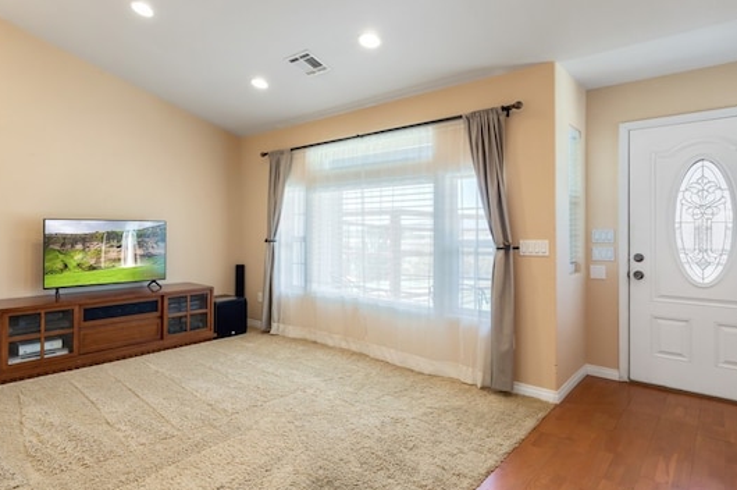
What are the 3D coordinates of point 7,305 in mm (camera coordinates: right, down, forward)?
(-3096, 517, 3350)

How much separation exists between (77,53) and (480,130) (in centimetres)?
414

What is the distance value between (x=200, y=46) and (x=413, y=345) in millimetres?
3362

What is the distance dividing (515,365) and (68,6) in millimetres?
4746

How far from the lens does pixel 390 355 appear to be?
4.03 m

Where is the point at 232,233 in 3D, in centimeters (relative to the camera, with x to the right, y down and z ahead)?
(-193, -17, 567)

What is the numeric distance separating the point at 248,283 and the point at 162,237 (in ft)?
4.56

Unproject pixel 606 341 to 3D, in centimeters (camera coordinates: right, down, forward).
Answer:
(210, 85, 377)

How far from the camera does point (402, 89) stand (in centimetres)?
384

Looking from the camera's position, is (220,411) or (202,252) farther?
(202,252)

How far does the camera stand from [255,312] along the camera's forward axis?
18.1ft

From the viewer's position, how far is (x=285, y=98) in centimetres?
430

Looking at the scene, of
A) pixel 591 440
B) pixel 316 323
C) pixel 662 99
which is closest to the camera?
pixel 591 440

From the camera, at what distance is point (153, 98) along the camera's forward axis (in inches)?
186

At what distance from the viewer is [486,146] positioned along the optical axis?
3.34 m

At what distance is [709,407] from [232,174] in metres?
5.50

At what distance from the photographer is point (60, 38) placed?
3.75m

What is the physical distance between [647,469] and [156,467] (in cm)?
261

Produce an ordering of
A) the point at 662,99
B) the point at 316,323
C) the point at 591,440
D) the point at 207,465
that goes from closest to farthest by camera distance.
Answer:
the point at 207,465, the point at 591,440, the point at 662,99, the point at 316,323

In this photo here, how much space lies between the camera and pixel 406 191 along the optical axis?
3888 millimetres

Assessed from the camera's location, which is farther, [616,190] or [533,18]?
[616,190]

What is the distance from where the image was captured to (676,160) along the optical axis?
3422 millimetres

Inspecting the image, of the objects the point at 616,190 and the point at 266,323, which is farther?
the point at 266,323
